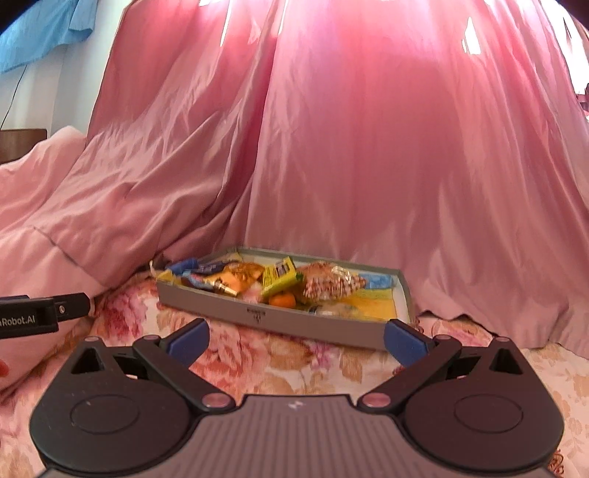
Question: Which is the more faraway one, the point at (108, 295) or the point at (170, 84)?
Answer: The point at (170, 84)

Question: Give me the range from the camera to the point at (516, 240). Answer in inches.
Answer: Approx. 16.9 inches

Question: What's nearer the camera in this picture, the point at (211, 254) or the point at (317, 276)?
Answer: The point at (317, 276)

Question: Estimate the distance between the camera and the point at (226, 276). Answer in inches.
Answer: Approx. 13.9 inches

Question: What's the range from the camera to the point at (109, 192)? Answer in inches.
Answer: Approx. 15.9 inches

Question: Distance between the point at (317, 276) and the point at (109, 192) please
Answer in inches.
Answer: Approx. 15.8 inches

